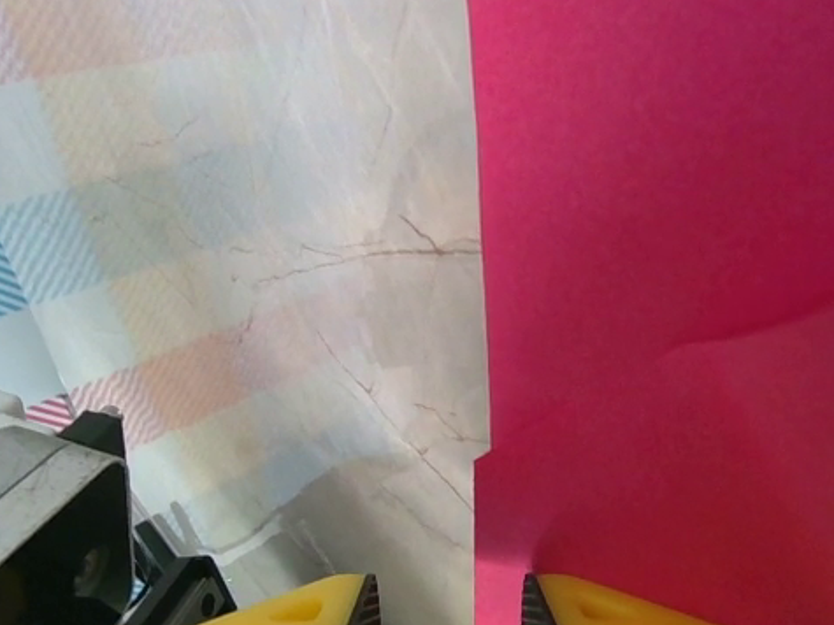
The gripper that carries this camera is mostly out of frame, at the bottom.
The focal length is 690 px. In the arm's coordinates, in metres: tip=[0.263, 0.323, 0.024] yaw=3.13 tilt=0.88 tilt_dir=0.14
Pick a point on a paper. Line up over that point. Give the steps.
Paper: pixel (741, 144)
Where the gripper would land: (506, 567)
Gap right in the picture ≈ 0.020 m
Gap up in the picture ≈ 0.064 m
Picture right, in the arm's axes = (cos(yaw), sin(yaw)) = (cos(3.13), sin(3.13)) = (-1.000, 0.012)
Picture up, in the arm's axes = (-sin(yaw), cos(yaw)) = (-0.012, -1.000)
Move = gap right · picture right + gap up · picture up = 0.020 · (-1.000, 0.012) + 0.064 · (-0.012, -1.000) = (-0.021, -0.064) m
Goal = tip + move = (0.263, 0.323) + (-0.021, -0.064) = (0.242, 0.259) m
Distance to move = √((-0.021)² + (-0.064)²) = 0.067 m
Lined up already (within 0.02 m)? 0.067 ≥ 0.02, so no
